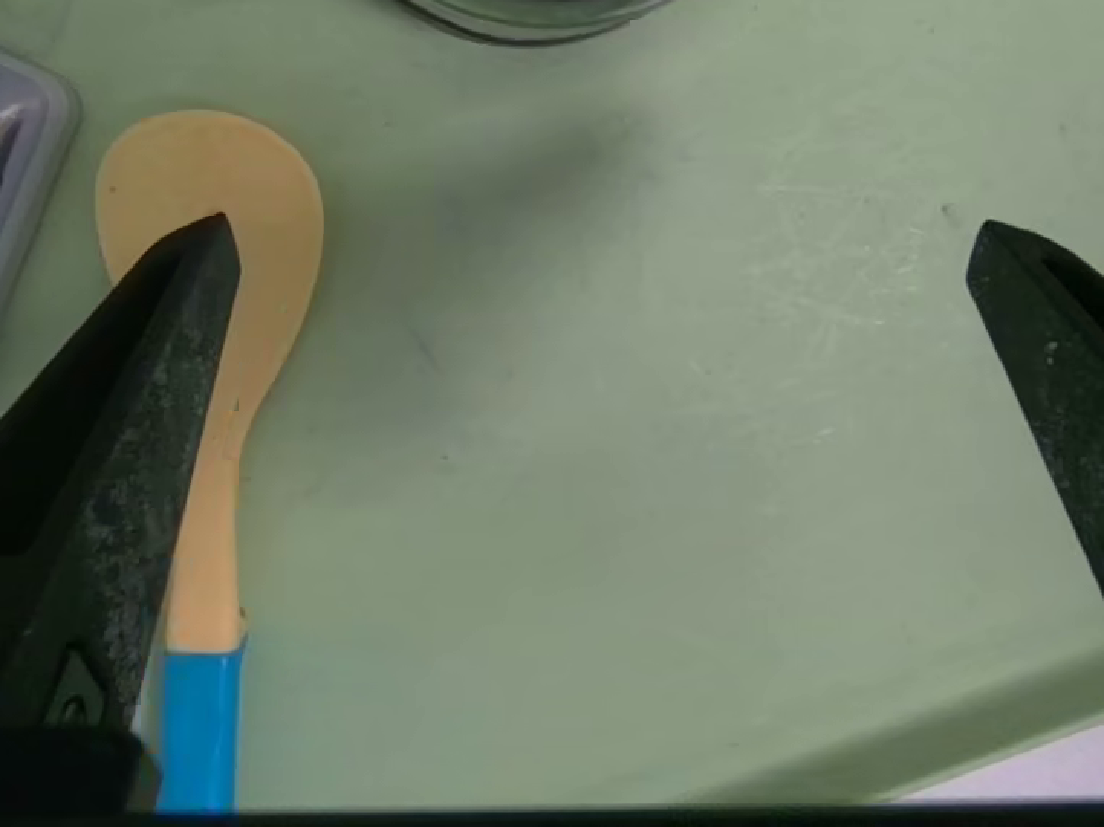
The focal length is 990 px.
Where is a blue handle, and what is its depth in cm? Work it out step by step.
Pixel: (202, 676)
Opposite edges: (163, 725), (238, 729)
Size in the image = √((238 - 163)² + (729 - 725)²) = 75 px
True size ≈ 1.4 cm
Depth = focal length · true size / size in the image = 990 · 1.4 / 75 = 18.5 cm
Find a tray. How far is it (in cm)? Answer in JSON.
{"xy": [664, 564], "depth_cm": 20.8}
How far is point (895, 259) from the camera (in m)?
0.204
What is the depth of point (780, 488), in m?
0.208
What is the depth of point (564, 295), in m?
0.199
